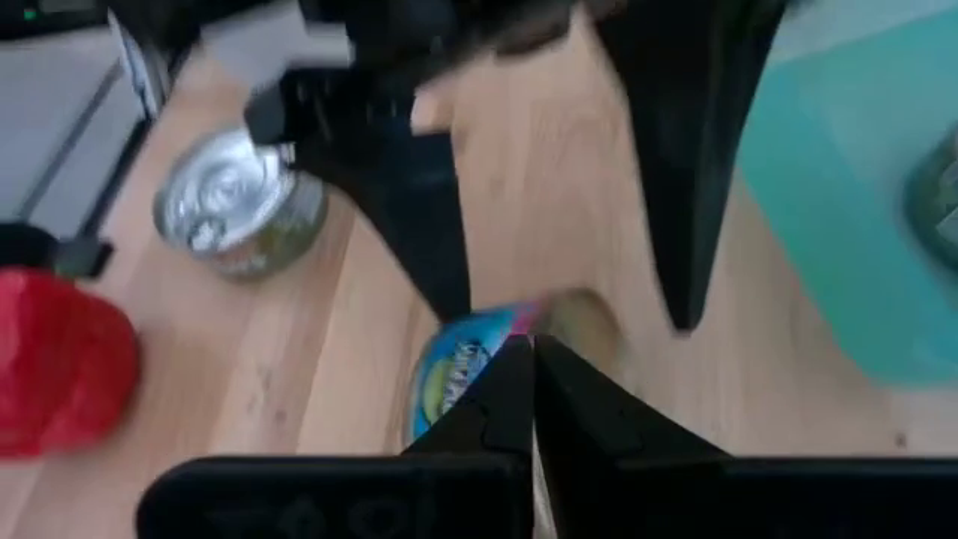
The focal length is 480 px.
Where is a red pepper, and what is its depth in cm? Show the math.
Pixel: (68, 337)
Edges: (68, 283), (68, 449)
Size in the image = 449 - 283 = 166 px
True size: about 7.7 cm
Depth = focal length * true size / size in the image = 480 * 7.7 / 166 = 22.3 cm
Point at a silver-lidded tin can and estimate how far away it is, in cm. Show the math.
Pixel: (237, 207)
Edges: (176, 165), (312, 240)
Size in the image = sqrt((312 - 176)^2 + (240 - 165)^2) = 155 px
True size: about 8.2 cm
Depth = focal length * true size / size in the image = 480 * 8.2 / 155 = 25.4 cm
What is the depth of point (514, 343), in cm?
9.8
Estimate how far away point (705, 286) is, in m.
0.103
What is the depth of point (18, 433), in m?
0.200
